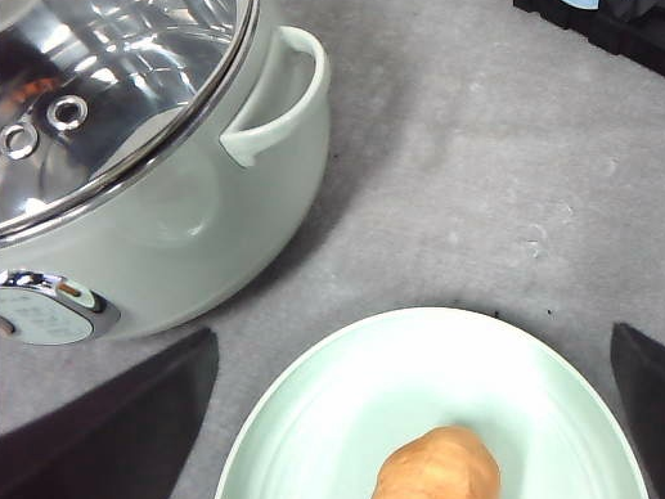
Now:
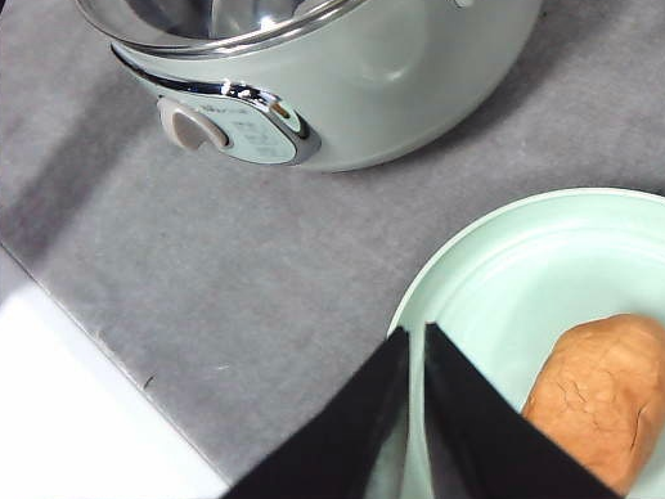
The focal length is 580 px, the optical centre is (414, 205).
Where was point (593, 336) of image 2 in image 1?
[408, 459]
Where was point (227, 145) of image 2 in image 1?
[13, 333]
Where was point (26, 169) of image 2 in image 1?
out of view
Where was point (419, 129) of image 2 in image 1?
[226, 281]
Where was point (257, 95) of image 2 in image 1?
[40, 279]
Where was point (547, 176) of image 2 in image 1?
[358, 304]
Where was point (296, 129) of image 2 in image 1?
[89, 305]
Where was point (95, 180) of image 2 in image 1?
out of view
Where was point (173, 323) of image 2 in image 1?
out of view
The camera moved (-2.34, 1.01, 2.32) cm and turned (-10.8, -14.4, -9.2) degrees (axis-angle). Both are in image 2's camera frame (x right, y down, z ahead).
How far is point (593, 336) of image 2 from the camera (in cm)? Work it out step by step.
Match in image 1: (408, 459)
Lens distortion: small
With the camera's turn undone = (408, 459) rotated by (10.8, 14.4, 9.2) degrees = (521, 349)
Parallax in x = 521 - 593 = -72 px
Pixels from centre = 521 - 414 = 107 px
Depth = (focal length * move right - pixels from centre * move ahead) / parallax = (580 * (-2.34) - 107 * 2.32) / (-72) = (-1357.2 - 248.24) / (-72) = -1605.44 / (-72) = 22.3 cm
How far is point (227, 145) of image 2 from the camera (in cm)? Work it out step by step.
Match in image 1: (13, 333)
Lens distortion: small
With the camera's turn undone = (13, 333) rotated by (10.8, 14.4, 9.2) degrees = (199, 167)
Parallax in x = 199 - 227 = -28 px
Pixels from centre = 199 - 414 = -215 px
Depth = (focal length * move right - pixels from centre * move ahead) / parallax = (580 * (-2.34) - (-215) * 2.32) / (-28) = (-1357.2 - (-498.8)) / (-28) = -858.4 / (-28) = 30.7 cm
